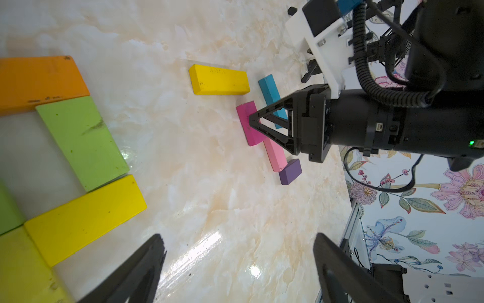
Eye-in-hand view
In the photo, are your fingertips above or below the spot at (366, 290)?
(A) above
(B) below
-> A
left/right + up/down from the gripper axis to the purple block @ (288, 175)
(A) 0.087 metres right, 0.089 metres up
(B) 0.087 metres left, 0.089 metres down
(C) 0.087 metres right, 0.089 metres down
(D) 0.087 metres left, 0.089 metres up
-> C
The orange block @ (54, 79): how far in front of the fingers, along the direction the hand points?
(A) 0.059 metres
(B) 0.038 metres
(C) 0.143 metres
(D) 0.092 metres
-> A
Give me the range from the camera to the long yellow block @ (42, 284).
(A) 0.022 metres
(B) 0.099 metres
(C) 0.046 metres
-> B
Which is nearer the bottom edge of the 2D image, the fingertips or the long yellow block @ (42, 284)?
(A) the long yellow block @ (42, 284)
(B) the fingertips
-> A
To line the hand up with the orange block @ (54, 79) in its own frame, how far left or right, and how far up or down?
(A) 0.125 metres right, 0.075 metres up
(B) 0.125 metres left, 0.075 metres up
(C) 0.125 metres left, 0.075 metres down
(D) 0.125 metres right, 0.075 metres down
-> B
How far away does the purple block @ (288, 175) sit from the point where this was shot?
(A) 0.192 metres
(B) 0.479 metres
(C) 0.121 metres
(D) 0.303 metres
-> D
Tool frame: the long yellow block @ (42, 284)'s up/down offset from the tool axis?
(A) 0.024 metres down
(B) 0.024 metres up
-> A
